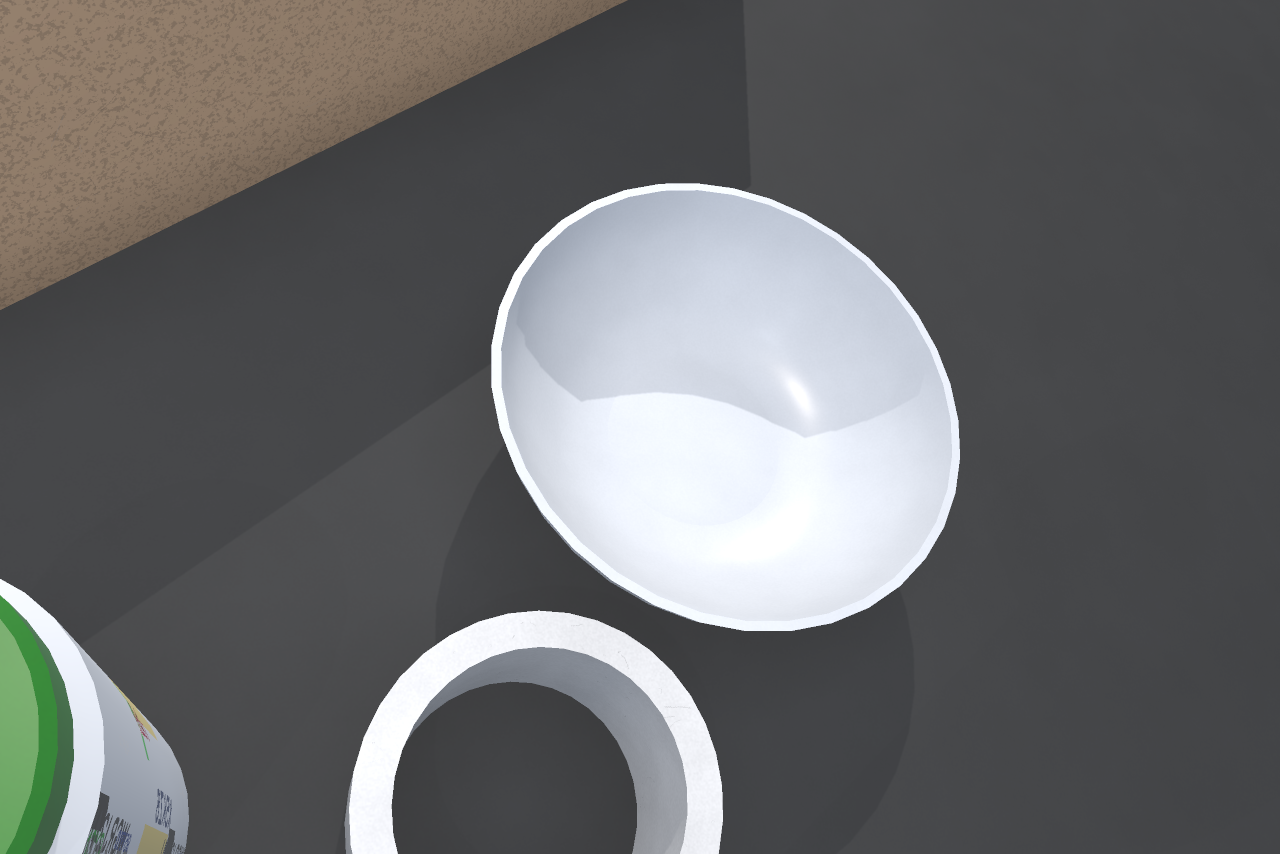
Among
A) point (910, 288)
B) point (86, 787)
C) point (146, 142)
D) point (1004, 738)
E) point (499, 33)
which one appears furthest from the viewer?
point (910, 288)

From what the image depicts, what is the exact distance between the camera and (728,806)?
1.026ft

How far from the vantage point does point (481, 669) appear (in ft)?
0.908

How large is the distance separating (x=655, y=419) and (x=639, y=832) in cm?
13.9

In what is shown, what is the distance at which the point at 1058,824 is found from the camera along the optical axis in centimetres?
34.2

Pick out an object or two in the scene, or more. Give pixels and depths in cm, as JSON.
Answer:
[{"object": "bowl", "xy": [725, 407], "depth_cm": 37.0}]

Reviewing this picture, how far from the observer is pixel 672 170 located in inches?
16.42

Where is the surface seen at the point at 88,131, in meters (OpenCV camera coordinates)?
(-0.157, -0.084, 0.283)

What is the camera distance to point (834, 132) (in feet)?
1.490

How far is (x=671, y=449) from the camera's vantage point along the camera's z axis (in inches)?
14.02

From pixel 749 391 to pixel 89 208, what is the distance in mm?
229

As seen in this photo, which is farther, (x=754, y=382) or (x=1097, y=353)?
(x=1097, y=353)

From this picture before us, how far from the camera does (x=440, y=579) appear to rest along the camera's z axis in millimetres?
317

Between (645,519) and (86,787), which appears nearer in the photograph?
(86,787)

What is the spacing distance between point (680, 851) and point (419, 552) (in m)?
0.123

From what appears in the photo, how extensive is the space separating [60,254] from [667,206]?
198 mm

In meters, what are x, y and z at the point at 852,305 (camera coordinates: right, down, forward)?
(0.079, -0.045, 0.369)

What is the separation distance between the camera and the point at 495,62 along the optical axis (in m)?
0.412
